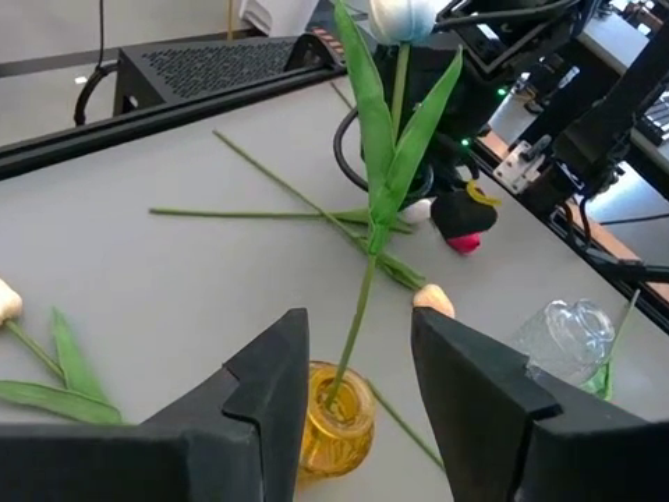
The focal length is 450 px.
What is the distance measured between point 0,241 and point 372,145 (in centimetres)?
29.3

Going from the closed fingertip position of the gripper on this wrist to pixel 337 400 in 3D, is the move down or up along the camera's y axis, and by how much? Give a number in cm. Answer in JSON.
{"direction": "down", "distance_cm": 7.2}

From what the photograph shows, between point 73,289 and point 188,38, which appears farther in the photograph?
point 188,38

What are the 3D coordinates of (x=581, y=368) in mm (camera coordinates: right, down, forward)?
(242, 116, 449)

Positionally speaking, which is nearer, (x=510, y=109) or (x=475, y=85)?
(x=475, y=85)

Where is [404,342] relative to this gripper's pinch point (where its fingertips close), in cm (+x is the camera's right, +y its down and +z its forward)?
(6.4, 7.0, 34.1)

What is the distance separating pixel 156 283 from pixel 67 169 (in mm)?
136

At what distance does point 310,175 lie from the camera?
537mm

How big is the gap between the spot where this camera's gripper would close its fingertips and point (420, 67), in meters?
0.278

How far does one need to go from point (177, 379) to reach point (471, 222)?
0.985 ft

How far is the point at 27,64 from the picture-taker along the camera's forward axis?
60.74 inches

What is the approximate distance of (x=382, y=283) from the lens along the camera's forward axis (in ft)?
1.589

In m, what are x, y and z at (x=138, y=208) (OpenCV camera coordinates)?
(-0.178, -0.038, 0.402)

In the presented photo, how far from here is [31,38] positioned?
162.7 cm

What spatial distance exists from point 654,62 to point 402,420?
0.481 m

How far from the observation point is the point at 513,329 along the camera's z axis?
1.752ft

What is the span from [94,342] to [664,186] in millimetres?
1135

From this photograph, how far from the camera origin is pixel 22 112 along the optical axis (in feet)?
4.652

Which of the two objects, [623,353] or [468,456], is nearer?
[468,456]

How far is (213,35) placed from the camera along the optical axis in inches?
85.51

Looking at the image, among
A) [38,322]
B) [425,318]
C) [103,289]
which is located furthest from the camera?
[103,289]

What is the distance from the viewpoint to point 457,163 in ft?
1.493

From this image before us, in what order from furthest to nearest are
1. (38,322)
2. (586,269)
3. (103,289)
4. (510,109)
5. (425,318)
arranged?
(510,109) > (586,269) > (103,289) > (38,322) > (425,318)

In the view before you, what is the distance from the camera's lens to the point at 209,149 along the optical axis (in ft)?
1.597

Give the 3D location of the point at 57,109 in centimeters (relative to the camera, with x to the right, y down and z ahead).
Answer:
(-93.8, -48.0, 148.5)

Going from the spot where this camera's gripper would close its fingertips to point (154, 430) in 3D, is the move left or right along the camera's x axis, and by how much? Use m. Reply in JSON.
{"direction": "left", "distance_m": 0.020}

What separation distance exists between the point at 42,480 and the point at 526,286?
622mm
